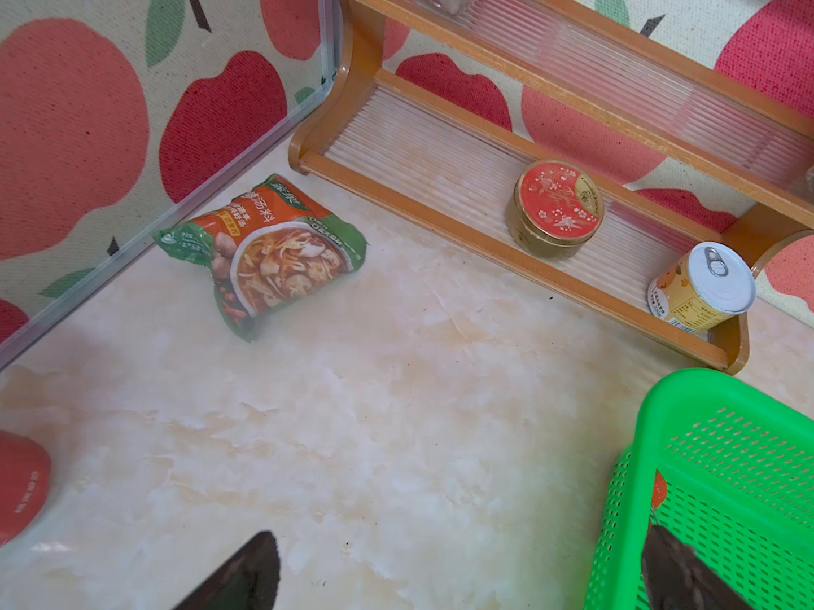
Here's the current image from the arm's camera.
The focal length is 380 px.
Estimate the sideways and vertical offset of the container at [558, 203] from the gripper's line of sight.
Right 10.8 cm, up 2.2 cm

